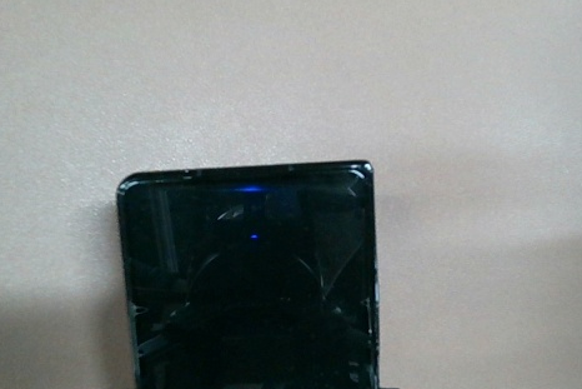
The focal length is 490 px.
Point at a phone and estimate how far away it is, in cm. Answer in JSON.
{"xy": [249, 262], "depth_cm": 13.2}
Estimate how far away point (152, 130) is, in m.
0.171
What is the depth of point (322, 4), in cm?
20.0
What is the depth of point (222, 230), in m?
0.131
